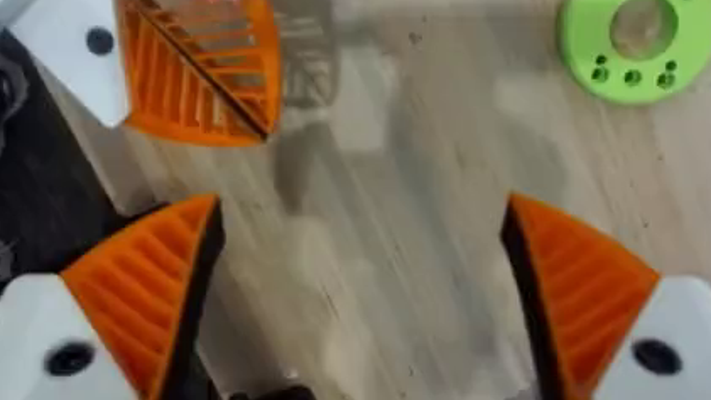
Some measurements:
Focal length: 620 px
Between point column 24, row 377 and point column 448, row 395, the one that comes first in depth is point column 24, row 377.
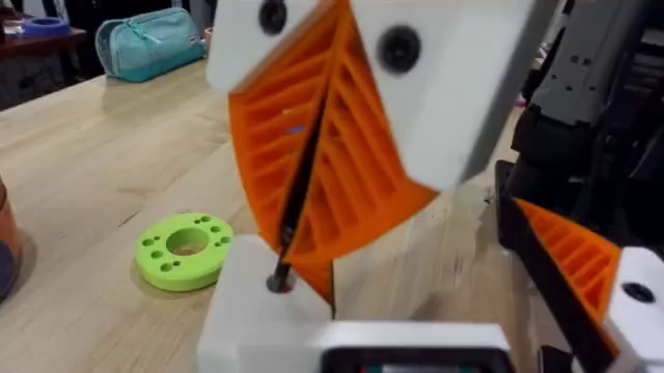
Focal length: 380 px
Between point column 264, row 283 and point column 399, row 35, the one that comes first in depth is point column 399, row 35.
